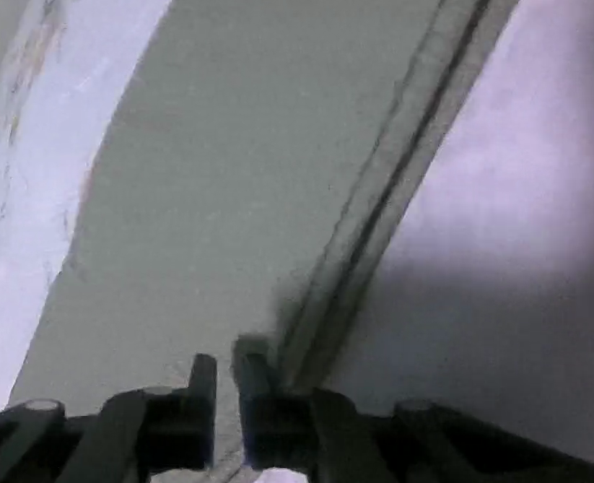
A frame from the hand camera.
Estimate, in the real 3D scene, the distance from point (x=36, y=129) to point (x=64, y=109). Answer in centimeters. 11.0 centimeters.
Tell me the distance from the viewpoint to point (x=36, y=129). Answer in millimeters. 498 millimeters.
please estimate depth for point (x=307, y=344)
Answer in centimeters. 15.5 centimeters.
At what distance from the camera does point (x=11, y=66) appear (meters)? 0.887 meters.
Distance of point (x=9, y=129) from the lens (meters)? 0.691 meters.
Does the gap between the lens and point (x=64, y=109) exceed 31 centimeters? Yes.
